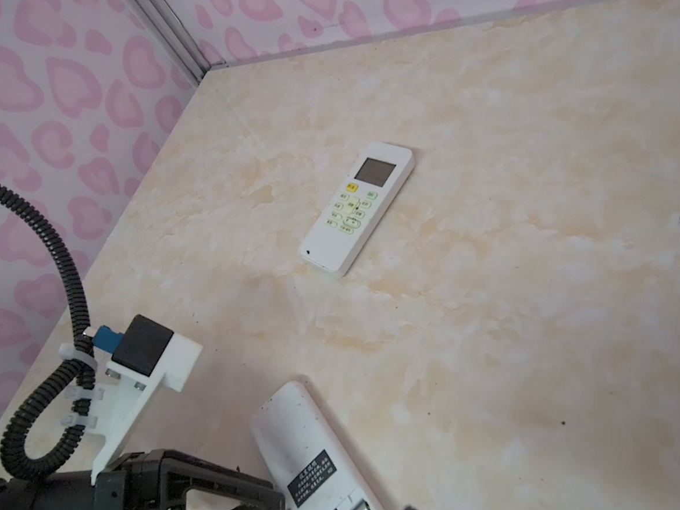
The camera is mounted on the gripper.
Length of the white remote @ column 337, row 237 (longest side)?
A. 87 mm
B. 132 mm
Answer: B
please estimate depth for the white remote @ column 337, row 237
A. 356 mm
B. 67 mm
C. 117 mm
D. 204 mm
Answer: A
